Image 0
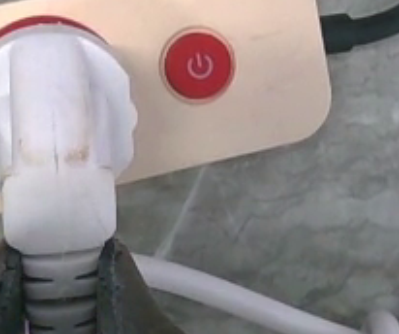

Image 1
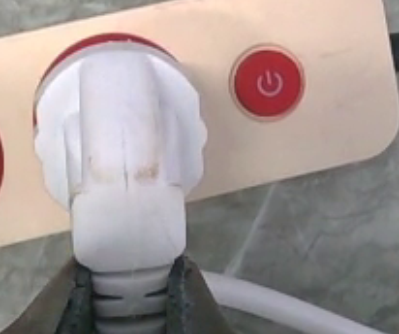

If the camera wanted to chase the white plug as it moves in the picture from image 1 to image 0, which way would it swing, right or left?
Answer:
left
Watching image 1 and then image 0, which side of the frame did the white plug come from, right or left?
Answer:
right
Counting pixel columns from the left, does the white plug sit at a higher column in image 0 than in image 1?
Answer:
no
